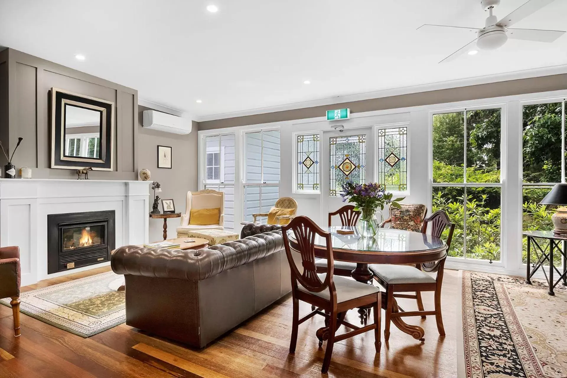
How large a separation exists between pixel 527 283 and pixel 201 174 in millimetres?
5956

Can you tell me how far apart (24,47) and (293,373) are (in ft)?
14.4

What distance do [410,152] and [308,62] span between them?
2177 millimetres

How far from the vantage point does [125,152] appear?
196 inches

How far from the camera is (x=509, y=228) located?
4246mm

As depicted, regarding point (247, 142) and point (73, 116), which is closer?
point (73, 116)

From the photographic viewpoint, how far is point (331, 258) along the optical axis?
1.95 meters

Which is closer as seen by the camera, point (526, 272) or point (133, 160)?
point (526, 272)

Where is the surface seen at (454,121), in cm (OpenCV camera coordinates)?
(256, -100, 465)

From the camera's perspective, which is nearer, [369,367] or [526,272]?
[369,367]

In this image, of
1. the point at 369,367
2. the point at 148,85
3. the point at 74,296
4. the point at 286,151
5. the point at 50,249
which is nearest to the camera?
the point at 369,367

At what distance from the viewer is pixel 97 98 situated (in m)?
4.51

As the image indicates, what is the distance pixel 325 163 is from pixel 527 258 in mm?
3139

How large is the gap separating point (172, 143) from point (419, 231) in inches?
191

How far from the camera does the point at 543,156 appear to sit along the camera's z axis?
13.7ft

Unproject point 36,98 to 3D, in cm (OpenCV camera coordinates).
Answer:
(-306, -113, 386)

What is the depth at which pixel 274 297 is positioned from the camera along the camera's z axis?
9.77 ft

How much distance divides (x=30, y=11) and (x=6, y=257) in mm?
2170

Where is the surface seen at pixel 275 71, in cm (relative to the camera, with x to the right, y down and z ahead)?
(-11, -157, 415)

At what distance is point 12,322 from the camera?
261 centimetres

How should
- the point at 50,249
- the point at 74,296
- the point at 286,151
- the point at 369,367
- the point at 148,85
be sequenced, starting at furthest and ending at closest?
the point at 286,151 → the point at 148,85 → the point at 50,249 → the point at 74,296 → the point at 369,367

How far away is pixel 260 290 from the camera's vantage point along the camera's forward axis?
9.02 ft

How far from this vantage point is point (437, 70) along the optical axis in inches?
162
